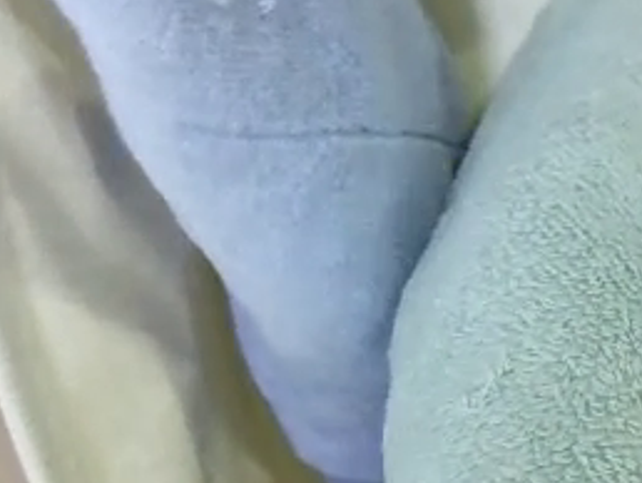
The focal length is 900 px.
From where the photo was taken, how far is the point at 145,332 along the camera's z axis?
260 millimetres

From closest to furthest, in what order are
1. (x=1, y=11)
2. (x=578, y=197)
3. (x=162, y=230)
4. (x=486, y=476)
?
(x=486, y=476), (x=578, y=197), (x=1, y=11), (x=162, y=230)

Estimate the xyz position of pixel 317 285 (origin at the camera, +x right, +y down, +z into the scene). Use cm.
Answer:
(-0.1, 1.1, 22.7)

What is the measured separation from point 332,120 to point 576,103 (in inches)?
2.73

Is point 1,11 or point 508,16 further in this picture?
point 508,16

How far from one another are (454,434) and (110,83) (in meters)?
0.12

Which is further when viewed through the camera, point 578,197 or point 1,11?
point 1,11

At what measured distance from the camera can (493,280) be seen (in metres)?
0.12

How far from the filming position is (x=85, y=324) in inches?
9.58

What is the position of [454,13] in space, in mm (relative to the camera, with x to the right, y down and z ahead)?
(43, -78, 300)

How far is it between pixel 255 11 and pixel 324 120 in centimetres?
3.1

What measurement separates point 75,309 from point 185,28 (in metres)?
0.10

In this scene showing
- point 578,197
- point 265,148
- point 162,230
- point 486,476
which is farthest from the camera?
point 162,230

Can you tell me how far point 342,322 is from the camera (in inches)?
9.31

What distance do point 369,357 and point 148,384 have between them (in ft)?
0.21

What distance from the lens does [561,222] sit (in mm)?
123

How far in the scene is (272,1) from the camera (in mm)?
184

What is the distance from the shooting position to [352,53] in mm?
200

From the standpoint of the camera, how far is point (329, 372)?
9.88 inches

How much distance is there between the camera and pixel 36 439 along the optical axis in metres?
0.22

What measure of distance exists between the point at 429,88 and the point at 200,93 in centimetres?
6.0

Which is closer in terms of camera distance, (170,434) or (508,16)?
(170,434)

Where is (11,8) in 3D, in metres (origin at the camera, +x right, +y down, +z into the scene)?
(-0.090, -0.067, 0.246)
